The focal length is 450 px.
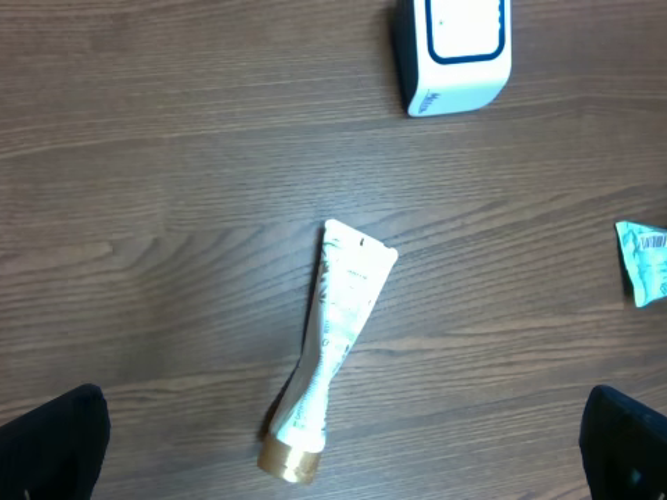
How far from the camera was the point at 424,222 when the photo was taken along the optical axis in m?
0.435

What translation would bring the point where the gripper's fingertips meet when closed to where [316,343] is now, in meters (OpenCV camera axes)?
(-0.014, 0.043, 0.275)

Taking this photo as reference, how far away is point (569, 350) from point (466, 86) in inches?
10.86

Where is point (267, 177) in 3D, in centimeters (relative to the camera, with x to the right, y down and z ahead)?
(-6.1, -6.7, 41.6)

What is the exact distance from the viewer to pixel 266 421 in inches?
15.59

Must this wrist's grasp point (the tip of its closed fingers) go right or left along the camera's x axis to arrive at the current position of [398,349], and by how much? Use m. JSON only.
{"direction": "right", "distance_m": 0.060}

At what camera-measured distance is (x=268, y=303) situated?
0.406m

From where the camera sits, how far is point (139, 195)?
0.398 metres

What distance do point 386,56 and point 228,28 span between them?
0.504ft

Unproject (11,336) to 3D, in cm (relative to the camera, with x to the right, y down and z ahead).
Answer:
(-26.7, 7.2, 37.2)

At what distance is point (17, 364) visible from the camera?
0.371m

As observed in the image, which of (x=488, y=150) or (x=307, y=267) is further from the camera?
(x=488, y=150)

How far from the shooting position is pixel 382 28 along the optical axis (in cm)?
44.7

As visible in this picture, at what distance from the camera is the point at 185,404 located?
15.25 inches

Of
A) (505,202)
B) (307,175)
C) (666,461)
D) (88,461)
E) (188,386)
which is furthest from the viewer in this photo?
(505,202)

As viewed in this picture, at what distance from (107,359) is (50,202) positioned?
0.470ft

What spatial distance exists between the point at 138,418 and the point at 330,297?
193mm

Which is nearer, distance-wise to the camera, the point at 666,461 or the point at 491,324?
the point at 666,461

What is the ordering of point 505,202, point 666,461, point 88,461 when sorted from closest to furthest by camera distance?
point 666,461, point 88,461, point 505,202

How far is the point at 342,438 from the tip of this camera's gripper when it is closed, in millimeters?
338

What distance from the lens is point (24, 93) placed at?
39.1 centimetres

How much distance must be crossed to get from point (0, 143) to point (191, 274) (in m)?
0.196

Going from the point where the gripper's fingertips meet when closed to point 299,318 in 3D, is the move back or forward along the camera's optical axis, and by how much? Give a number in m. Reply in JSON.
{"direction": "forward", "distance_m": 0.314}

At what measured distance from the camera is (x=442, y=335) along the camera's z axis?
427 mm

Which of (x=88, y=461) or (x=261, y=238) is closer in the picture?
(x=88, y=461)

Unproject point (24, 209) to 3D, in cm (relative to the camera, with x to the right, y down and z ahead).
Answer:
(-26.3, -3.5, 38.3)

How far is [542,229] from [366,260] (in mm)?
193
